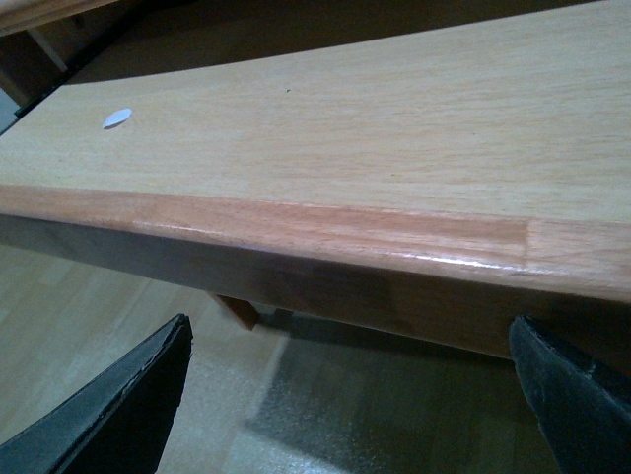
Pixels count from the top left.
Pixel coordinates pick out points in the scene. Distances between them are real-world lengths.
distance from the spot at (275, 432) to the spot at (276, 254) is roughly 773 mm
The spot at (276, 254) sits deeper in the scene than the spot at (150, 450), by 43 mm.
Relative to the camera, the spot at (275, 432) sits at a depth of 792 mm.
The segment joining the spot at (461, 450) and the spot at (150, 450) has a length of 750 mm.
Of the spot at (251, 174) and the spot at (536, 128), the camera is closer to the spot at (536, 128).
Out of the spot at (461, 450) and the spot at (481, 129), closest to the camera is the spot at (481, 129).
The distance of the spot at (251, 174) from the spot at (481, 129) is about 102 mm.
